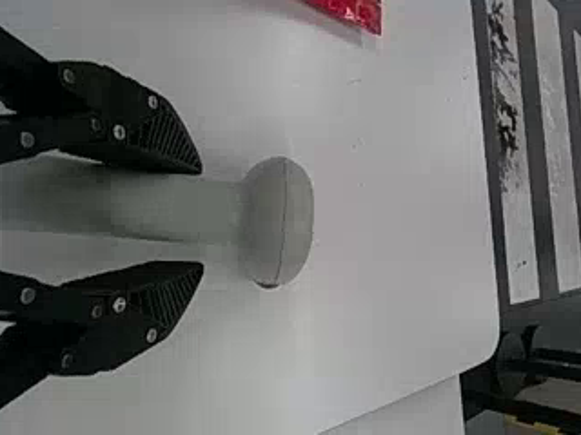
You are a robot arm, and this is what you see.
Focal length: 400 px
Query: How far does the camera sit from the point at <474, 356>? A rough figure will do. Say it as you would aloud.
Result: forty centimetres
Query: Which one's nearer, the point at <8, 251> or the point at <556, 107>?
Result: the point at <8, 251>
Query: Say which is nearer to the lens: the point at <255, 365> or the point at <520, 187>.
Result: the point at <255, 365>
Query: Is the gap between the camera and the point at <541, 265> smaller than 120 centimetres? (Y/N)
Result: N
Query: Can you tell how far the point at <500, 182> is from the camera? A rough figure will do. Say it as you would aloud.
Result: two hundred nine centimetres
